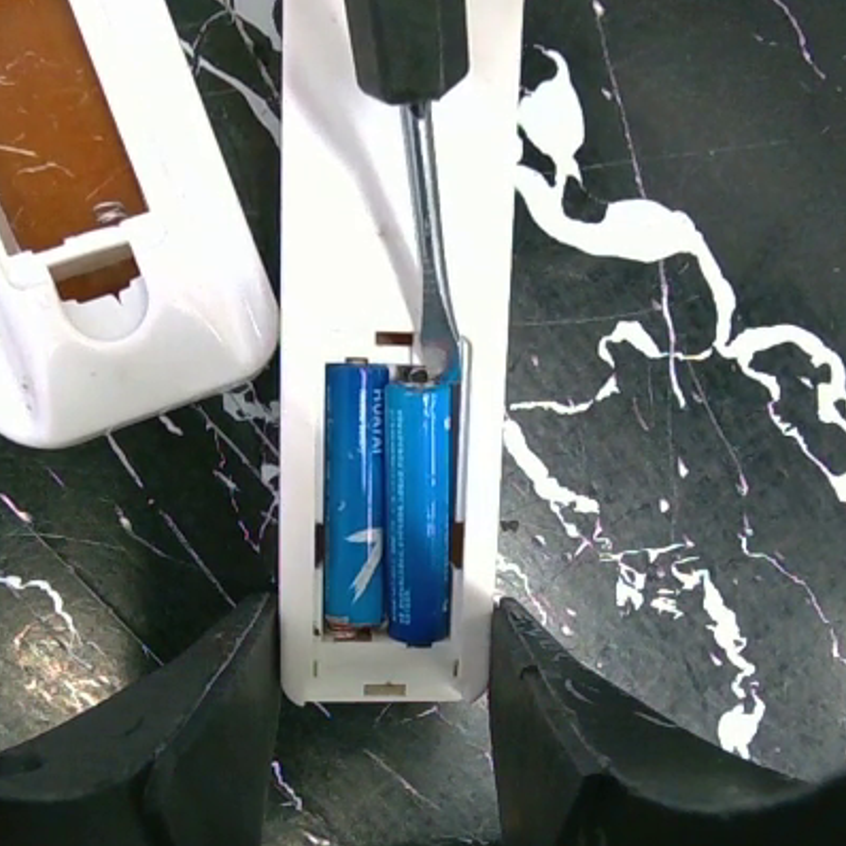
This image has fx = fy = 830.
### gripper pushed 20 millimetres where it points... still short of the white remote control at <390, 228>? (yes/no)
yes

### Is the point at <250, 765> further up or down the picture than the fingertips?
down

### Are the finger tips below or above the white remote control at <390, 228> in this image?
below

